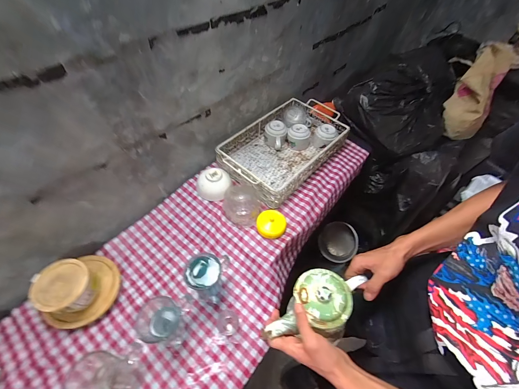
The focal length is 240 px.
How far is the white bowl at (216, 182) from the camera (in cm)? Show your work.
Endpoints: (196, 184), (231, 184)
True size ≈ 10.7 cm
Apparent size = 231 − 196 = 35 px
Depth = focal length × true size / apparent size = 240 × 10.7 / 35 = 73.4 cm
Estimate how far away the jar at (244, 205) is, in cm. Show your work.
Endpoints: (242, 184), (242, 227)
True size ≈ 12.2 cm
Apparent size = 227 − 184 = 43 px
Depth = focal length × true size / apparent size = 240 × 12.2 / 43 = 68.1 cm
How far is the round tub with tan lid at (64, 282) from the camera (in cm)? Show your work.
Endpoints: (27, 294), (93, 294)
True size ≈ 13.7 cm
Apparent size = 93 − 27 = 66 px
Depth = focal length × true size / apparent size = 240 × 13.7 / 66 = 49.8 cm
